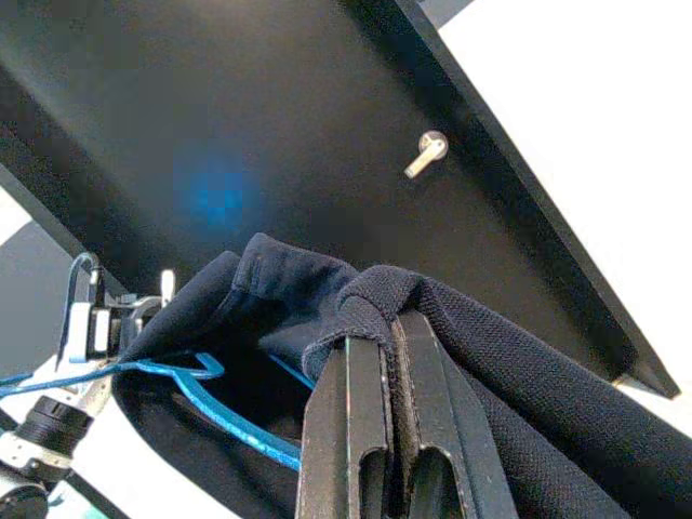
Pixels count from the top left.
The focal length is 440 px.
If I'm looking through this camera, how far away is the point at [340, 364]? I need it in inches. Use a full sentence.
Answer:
The camera sees the point at [340, 364] at a depth of 3.2 in.
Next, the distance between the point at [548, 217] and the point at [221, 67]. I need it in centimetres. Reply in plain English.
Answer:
Straight-line distance, the point at [548, 217] to the point at [221, 67]: 75.9 cm.
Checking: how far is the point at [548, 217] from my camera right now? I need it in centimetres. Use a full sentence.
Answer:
In this image, the depth of the point at [548, 217] is roughly 90.2 cm.
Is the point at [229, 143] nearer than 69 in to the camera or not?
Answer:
Yep.
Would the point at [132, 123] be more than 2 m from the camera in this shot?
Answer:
Nope.
